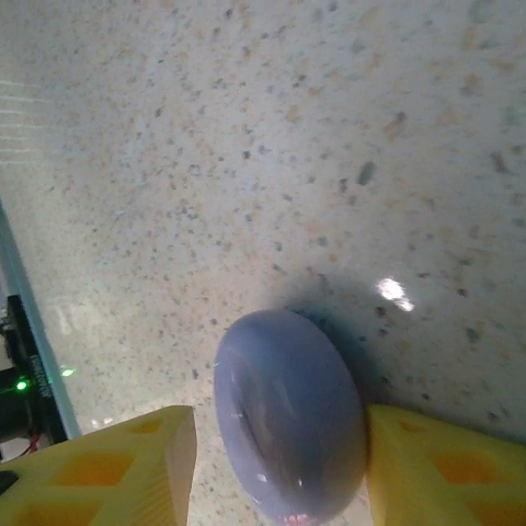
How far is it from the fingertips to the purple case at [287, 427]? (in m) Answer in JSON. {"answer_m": 0.007}
